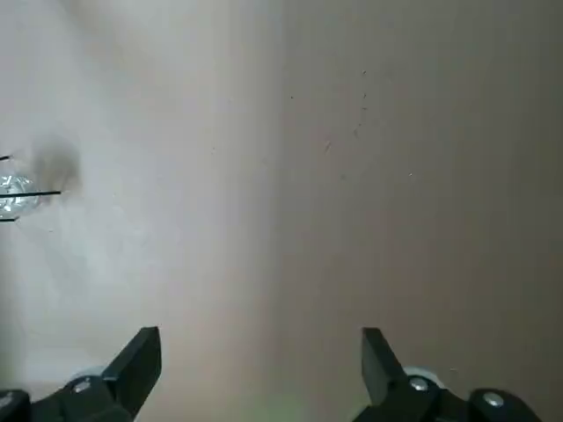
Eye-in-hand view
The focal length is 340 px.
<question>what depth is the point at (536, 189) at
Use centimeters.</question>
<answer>55.5</answer>
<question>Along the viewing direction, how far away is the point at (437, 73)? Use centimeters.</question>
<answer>53.6</answer>
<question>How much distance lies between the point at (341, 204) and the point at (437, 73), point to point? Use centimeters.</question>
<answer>25.7</answer>
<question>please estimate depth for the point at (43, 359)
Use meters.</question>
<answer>0.676</answer>
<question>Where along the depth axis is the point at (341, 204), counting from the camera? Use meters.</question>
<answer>0.582</answer>
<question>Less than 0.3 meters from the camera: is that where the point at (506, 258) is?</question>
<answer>no</answer>
